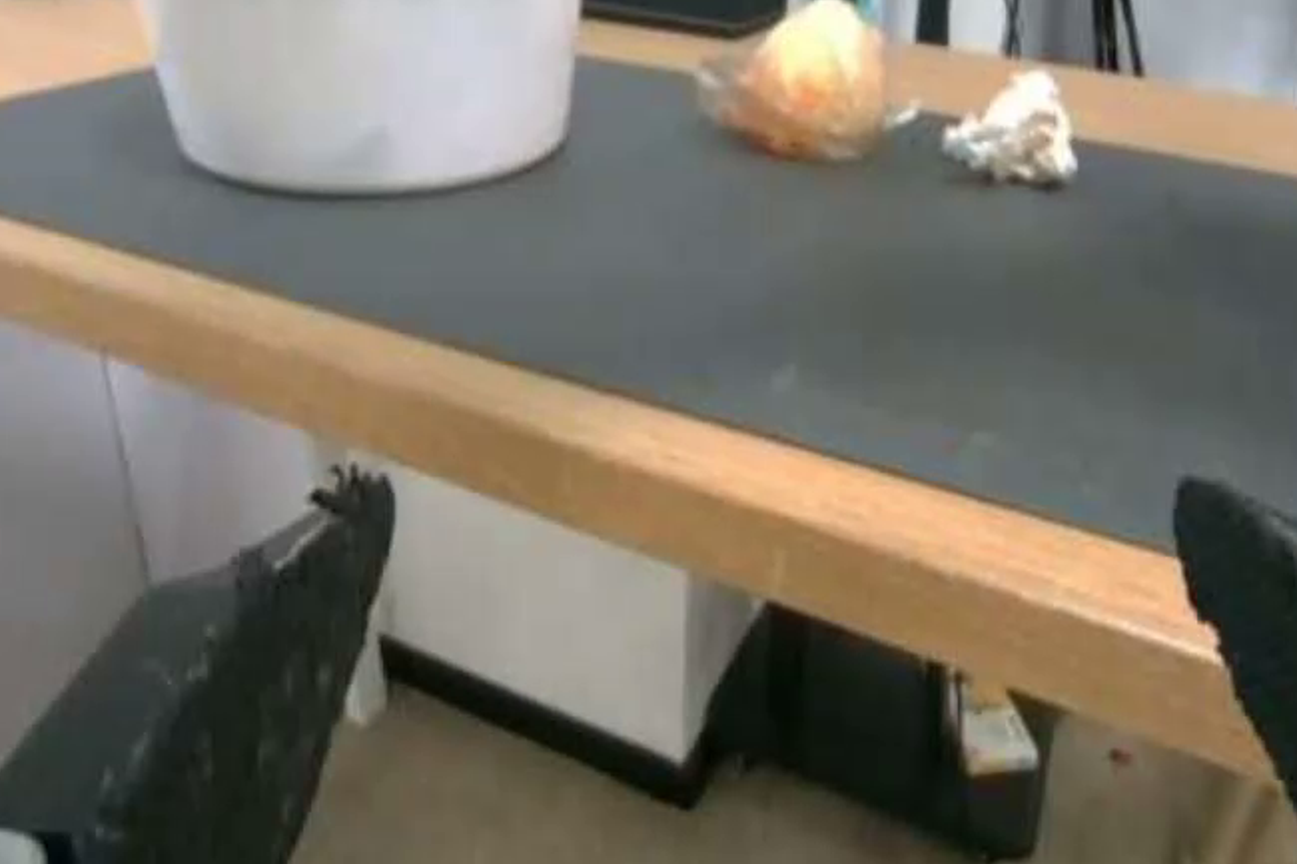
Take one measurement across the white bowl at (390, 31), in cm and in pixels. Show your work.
True span ~ 18.4 cm
Opposite edges: (146, 22), (575, 38)
Apparent span = sqrt((575 - 146)**2 + (38 - 22)**2) = 429 px
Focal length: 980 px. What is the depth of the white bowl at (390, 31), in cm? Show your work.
Depth = focal length * true span / apparent span = 980 * 18.4 / 429 = 42.0 cm
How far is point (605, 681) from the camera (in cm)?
132.5
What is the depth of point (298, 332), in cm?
33.9
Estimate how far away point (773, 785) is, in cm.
137.7
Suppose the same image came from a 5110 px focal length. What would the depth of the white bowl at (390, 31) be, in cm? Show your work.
Depth = focal length * true span / apparent span = 5110 * 18.4 / 429 = 219.2 cm
